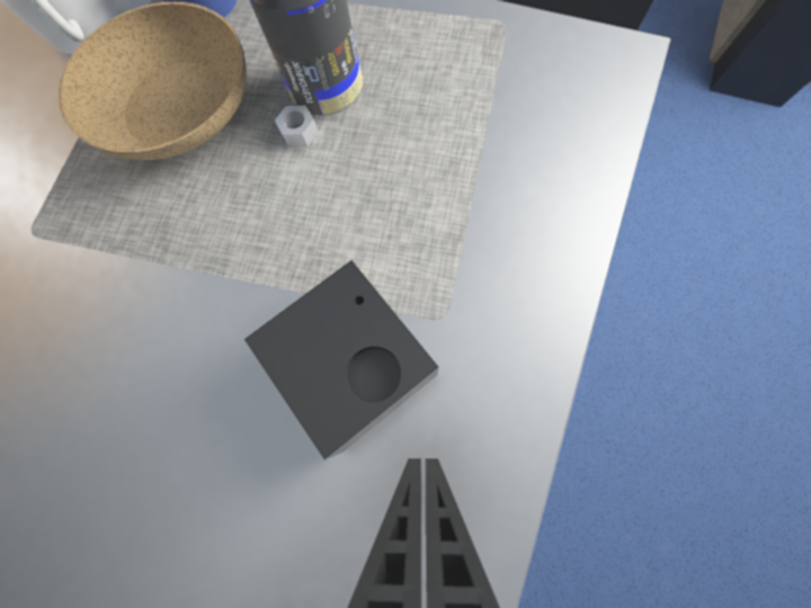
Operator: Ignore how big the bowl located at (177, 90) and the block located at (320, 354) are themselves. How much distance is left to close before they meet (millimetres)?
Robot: 183 mm.
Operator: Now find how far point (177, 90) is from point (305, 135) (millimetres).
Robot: 151 mm.
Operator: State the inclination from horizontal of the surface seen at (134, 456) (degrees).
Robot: 0°.
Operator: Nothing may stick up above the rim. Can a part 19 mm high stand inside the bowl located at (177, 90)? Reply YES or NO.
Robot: YES.
